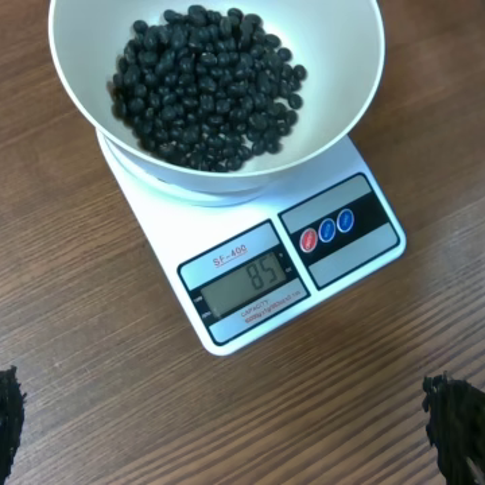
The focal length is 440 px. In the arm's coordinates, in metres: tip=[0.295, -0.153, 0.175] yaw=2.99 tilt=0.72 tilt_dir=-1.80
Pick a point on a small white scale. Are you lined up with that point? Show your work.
Small white scale: at (263, 249)
Where the gripper would land, going straight down: (212, 373)
Gap right in the picture ≈ 0.030 m
Gap up in the picture ≈ 0.075 m
Picture right, in the arm's axes = (cos(yaw), sin(yaw)) = (cos(2.99), sin(2.99)) = (-0.989, 0.151)
Picture up, in the arm's axes = (-sin(yaw), cos(yaw)) = (-0.151, -0.989)
Move = gap right * picture right + gap up * picture up = 0.030 * (-0.989, 0.151) + 0.075 * (-0.151, -0.989) = (-0.041, -0.070) m
New position = tip + move = (0.295, -0.153) + (-0.041, -0.070) = (0.254, -0.223) m
Distance to move = sqrt((-0.041)^2 + (-0.070)^2) = 0.081 m
Lined up (within 0.02 m)? 0.081 >= 0.02, so no
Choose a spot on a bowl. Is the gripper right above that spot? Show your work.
Bowl: at (332, 31)
Where the gripper would land, going straight down: (212, 373)
Gap right in the picture ≈ 0.066 m
Gap up in the picture ≈ 0.200 m
Picture right, in the arm's axes = (cos(yaw), sin(yaw)) = (cos(2.99), sin(2.99)) = (-0.989, 0.151)
Picture up, in the arm's axes = (-sin(yaw), cos(yaw)) = (-0.151, -0.989)
Move = gap right * picture right + gap up * picture up = 0.066 * (-0.989, 0.151) + 0.200 * (-0.151, -0.989) = (-0.095, -0.188) m
New position = tip + move = (0.295, -0.153) + (-0.095, -0.188) = (0.200, -0.341) m
Distance to move = sqrt((-0.095)^2 + (-0.188)^2) = 0.211 m
Lined up (within 0.02 m)? 0.211 >= 0.02, so no
